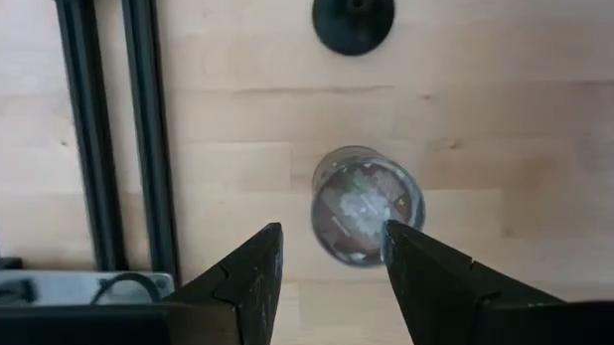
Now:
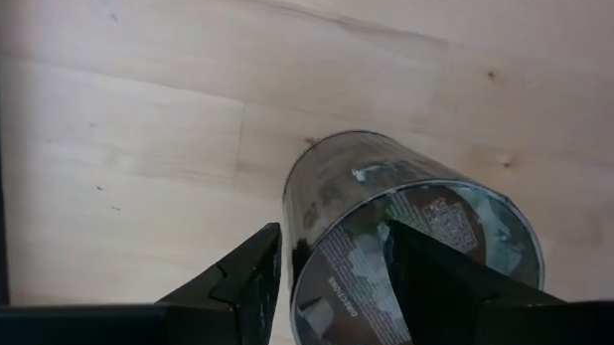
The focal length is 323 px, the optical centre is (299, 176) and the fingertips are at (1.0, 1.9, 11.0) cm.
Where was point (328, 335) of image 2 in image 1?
[336, 245]
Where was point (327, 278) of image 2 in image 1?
[331, 217]
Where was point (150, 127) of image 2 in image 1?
[243, 165]
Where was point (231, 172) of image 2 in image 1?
[288, 181]
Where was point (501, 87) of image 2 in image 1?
[435, 104]
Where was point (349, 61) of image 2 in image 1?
[343, 108]
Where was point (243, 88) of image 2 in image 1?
[288, 135]
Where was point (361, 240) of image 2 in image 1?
[344, 196]
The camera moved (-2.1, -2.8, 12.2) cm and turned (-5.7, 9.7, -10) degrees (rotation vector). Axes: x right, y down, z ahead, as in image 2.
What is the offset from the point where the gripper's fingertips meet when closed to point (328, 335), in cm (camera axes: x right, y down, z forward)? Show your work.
Match in image 1: (336, 245)
Lens distortion: small
Without the rotation = (336, 245) rotated by (5.7, -9.7, 10) degrees = (272, 212)
Disparity in y = 212 - 335 = -123 px
Pixels from centre = 212 - 176 = 36 px
Depth = (focal length * move down - pixels from centre * move ahead) / disparity = (323 * (-2.8) - 36 * 12.2) / (-123) = (-904.4 - 439.2) / (-123) = -1343.6 / (-123) = 10.9 cm
Right of the camera = (x - centre x) * depth / focal length = (328 - 299) * 10.9 / 323 = 1.0 cm
Down from the camera = (y - centre y) * depth / focal length = (335 - 176) * 10.9 / 323 = 5.4 cm
From the fingertips = (right, down, depth) - fingertips = (1.0, 5.4, 10.9) - (1.0, 1.9, 11.0) = (0.0, 3.5, -0.1) cm
Would closing now pinch that exact spot? no
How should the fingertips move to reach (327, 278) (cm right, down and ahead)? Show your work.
Match in image 1: (331, 217)
Lens distortion: small
Without the rotation = (331, 217) rotated by (5.7, -9.7, 10) degrees = (272, 185)
Disparity in y = 185 - 278 = -93 px
Pixels from centre = 185 - 176 = 9 px
Depth = (focal length * move down - pixels from centre * move ahead) / disparity = (323 * (-2.8) - 9 * 12.2) / (-93) = (-904.4 - 109.8) / (-93) = -1014.2 / (-93) = 10.9 cm
Right of the camera = (x - centre x) * depth / focal length = (327 - 299) * 10.9 / 323 = 0.9 cm
Down from the camera = (y - centre y) * depth / focal length = (278 - 176) * 10.9 / 323 = 3.4 cm
From the fingertips = (right, down, depth) - fingertips = (0.9, 3.4, 10.9) - (1.0, 1.9, 11.0) = (-0.1, 1.5, -0.1) cm
Would closing now pinch that exact spot? maybe
